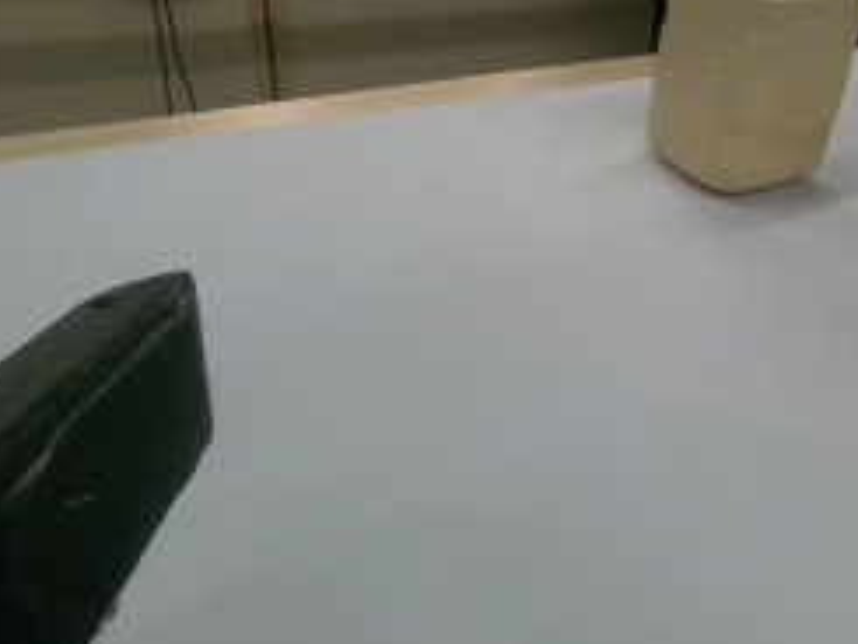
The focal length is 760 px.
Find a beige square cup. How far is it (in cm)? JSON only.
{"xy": [765, 15], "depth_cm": 35.6}
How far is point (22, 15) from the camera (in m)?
1.282
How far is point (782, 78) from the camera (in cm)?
37.4
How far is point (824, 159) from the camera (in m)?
0.463
